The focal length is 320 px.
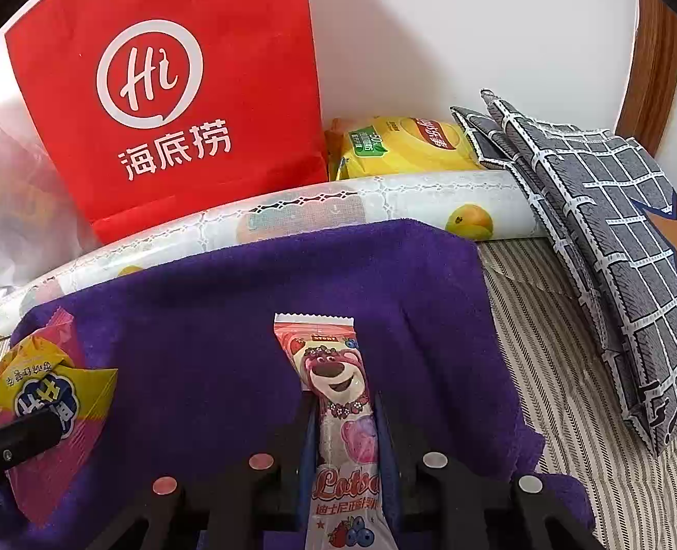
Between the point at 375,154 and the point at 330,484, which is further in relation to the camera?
the point at 375,154

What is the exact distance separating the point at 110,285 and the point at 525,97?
1.529ft

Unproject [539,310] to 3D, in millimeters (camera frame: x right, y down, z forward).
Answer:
(141, 20, 190)

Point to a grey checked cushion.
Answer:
[623, 251]

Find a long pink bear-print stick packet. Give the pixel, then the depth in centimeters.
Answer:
[334,369], 11.5 centimeters

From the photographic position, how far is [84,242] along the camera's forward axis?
9.92 inches

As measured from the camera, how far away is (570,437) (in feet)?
0.42

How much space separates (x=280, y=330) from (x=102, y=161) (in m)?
0.21

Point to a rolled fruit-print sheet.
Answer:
(349, 204)

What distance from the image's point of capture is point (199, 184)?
0.23m

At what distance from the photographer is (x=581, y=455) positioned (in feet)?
0.39

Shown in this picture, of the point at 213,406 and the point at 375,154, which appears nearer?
the point at 213,406

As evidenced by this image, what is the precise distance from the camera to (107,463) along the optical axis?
0.420 feet

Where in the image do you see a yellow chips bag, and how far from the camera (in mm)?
(401, 148), 256 mm

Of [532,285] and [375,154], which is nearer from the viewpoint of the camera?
[532,285]

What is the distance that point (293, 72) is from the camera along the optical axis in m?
0.17

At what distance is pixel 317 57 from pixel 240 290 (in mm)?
240

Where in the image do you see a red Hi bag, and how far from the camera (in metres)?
(169, 106), 0.176 metres

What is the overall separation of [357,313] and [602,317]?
0.16 meters

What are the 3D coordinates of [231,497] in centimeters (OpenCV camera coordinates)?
(-2.4, 4.9, 5.5)

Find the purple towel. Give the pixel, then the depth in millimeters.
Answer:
(195, 333), 187 millimeters

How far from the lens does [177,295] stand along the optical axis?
19.8 centimetres

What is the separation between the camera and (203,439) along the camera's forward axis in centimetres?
14.1
